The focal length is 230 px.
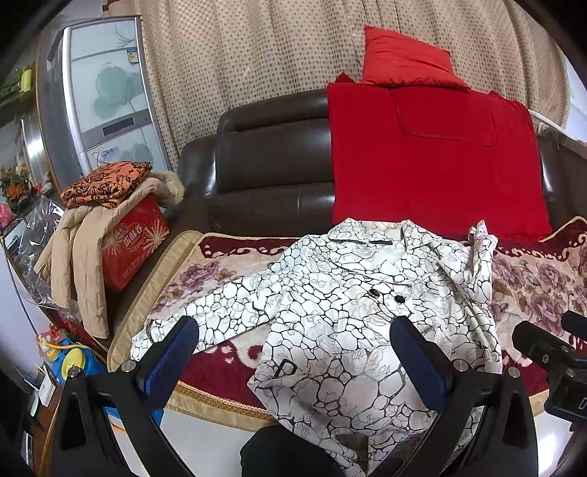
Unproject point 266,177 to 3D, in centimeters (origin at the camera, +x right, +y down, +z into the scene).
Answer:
(-9.4, -25.7, 74.9)

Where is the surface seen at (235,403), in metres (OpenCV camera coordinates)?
(-0.107, 0.283, 0.337)

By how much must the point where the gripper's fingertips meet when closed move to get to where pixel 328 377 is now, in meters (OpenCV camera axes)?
(0.043, 0.120, 0.111)

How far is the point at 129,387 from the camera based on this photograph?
52 mm

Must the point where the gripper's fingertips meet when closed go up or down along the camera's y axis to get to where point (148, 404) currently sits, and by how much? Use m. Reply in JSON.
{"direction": "down", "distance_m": 0.020}

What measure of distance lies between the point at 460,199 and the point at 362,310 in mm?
484

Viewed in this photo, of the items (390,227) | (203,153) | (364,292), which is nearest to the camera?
(364,292)

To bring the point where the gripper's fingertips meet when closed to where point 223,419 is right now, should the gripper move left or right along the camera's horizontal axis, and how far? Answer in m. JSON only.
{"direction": "left", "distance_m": 0.149}

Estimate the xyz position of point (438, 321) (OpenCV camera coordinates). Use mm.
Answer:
(269, 130, 337)

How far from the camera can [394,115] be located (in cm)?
56.4

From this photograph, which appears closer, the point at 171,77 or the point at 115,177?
the point at 115,177

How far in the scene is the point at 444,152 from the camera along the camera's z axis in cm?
52.2

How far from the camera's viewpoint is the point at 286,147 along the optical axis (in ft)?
2.286

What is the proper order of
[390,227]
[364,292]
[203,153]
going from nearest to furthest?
[364,292], [390,227], [203,153]

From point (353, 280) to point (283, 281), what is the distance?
150mm

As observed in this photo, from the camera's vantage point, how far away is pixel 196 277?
0.616 m

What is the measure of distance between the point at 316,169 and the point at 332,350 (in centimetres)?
55.7

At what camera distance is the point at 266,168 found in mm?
736

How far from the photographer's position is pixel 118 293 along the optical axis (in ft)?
1.698

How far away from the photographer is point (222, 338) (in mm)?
388

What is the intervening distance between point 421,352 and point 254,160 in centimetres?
78.2

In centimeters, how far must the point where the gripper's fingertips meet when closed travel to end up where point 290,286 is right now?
34.2

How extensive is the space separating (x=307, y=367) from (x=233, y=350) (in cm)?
16.0

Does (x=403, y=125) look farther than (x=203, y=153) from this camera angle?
No

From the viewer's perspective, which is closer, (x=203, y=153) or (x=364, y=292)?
(x=364, y=292)

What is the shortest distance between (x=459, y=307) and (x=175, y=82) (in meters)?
1.373

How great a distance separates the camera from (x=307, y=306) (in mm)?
423
